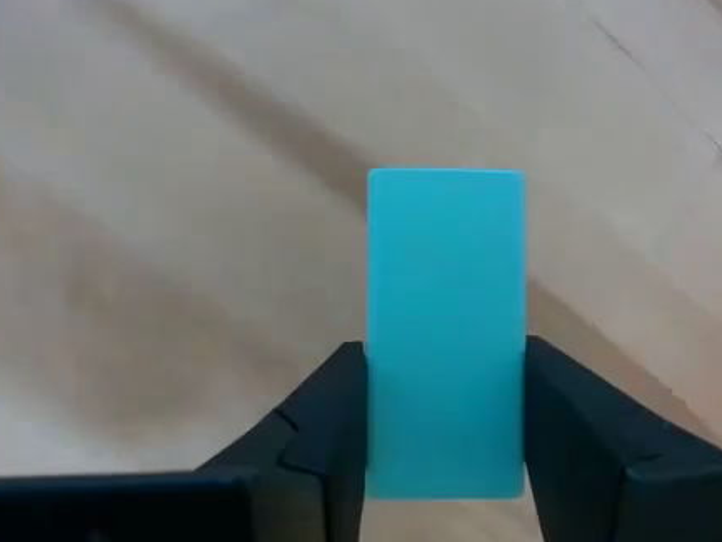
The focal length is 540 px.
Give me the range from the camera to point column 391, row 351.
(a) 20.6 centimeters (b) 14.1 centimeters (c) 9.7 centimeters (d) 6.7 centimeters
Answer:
c
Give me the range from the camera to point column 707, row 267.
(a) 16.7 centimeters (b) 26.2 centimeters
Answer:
a
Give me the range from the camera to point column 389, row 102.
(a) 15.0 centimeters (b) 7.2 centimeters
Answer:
a
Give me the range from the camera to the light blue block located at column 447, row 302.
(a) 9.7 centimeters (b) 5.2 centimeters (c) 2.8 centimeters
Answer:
a
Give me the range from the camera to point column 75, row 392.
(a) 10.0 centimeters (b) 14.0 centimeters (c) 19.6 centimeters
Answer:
b
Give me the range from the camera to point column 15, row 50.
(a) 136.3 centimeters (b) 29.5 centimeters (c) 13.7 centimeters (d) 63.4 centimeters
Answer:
c
